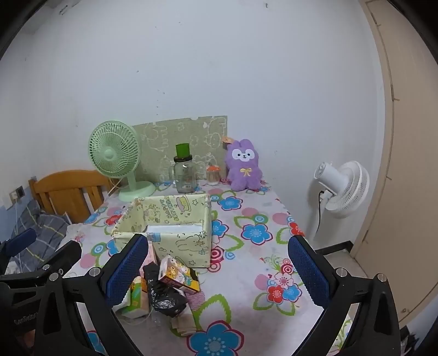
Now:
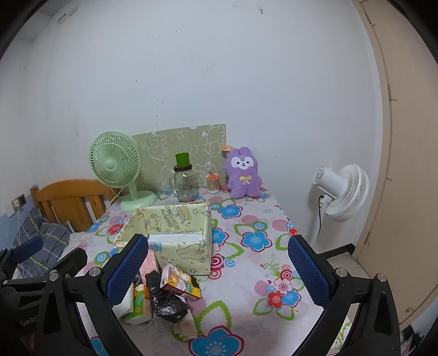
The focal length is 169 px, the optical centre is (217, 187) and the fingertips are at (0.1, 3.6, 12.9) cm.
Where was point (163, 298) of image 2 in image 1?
[161, 292]
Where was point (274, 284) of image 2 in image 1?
[275, 278]
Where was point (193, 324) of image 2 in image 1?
[192, 318]
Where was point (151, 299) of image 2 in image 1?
[149, 292]
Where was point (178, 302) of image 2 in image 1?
[177, 296]
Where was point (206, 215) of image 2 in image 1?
[206, 205]
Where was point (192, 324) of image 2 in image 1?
[190, 319]
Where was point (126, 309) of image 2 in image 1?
[123, 303]
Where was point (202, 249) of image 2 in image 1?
[202, 241]
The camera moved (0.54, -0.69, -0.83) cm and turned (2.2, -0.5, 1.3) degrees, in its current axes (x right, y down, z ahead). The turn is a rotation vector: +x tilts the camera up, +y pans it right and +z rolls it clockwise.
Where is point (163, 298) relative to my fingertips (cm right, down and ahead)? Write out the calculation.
In image 1: (161, 292)
Lens distortion: too large to triangulate
Estimated depth ≈ 22.4 cm
Right of the camera ≈ -8.9 cm
Down from the camera ≈ 18.3 cm
Offset = (right, down, depth) - fingertips = (-8.9, 18.3, 22.4) - (0.1, 3.6, 12.9) = (-9.0, 14.7, 9.5) cm
Between the fingers? no
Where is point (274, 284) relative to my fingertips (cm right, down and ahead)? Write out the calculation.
In image 1: (275, 278)
Lens distortion: too large to triangulate
Estimated depth ≈ 28.4 cm
Right of the camera ≈ 11.3 cm
Down from the camera ≈ 19.4 cm
Offset = (right, down, depth) - fingertips = (11.3, 19.4, 28.4) - (0.1, 3.6, 12.9) = (11.2, 15.8, 15.5) cm
Between the fingers? no
